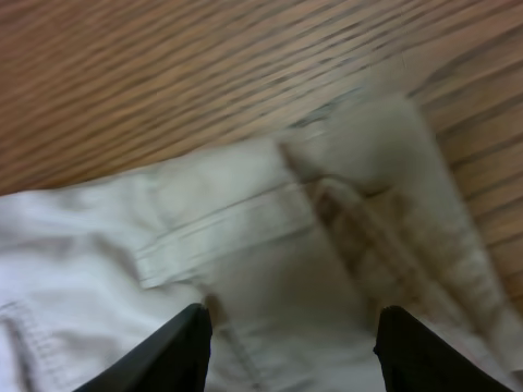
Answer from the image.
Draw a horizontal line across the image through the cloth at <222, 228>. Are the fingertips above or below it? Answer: Below.
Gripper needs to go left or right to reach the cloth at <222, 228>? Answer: Left.
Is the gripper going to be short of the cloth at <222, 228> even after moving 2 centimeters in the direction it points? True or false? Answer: True.
